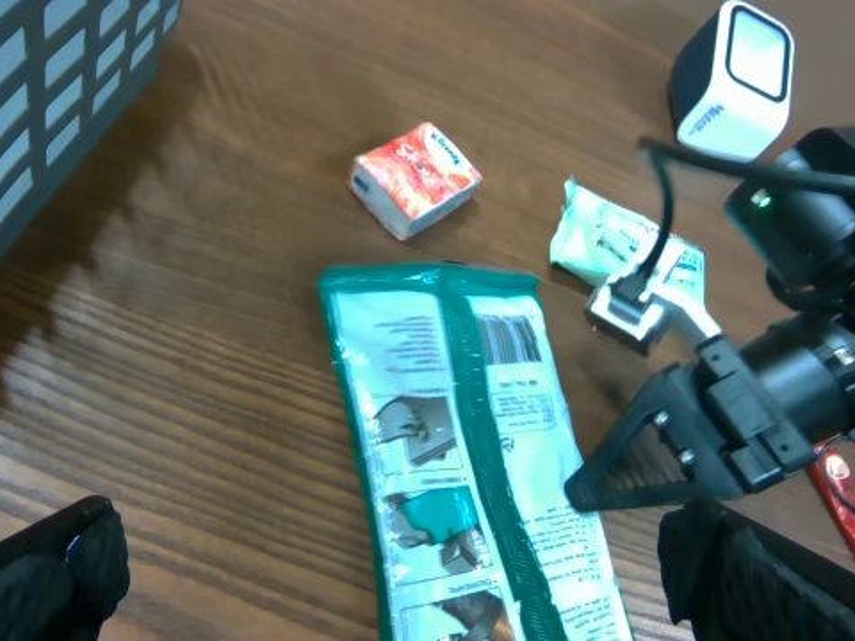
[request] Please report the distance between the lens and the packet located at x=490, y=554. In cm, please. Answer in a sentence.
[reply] I'd estimate 28.0 centimetres.
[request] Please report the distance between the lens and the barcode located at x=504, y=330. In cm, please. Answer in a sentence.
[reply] I'd estimate 33.7 centimetres.
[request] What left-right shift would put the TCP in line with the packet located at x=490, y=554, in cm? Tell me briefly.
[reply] Should be 4.4 centimetres to the right.
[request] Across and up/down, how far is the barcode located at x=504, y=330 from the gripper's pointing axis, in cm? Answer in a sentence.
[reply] Move 6.0 centimetres to the right and 8.0 centimetres down.
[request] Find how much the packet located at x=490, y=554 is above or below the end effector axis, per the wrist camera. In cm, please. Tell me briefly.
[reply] About 15.2 centimetres down.
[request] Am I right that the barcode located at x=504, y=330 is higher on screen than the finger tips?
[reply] Yes.
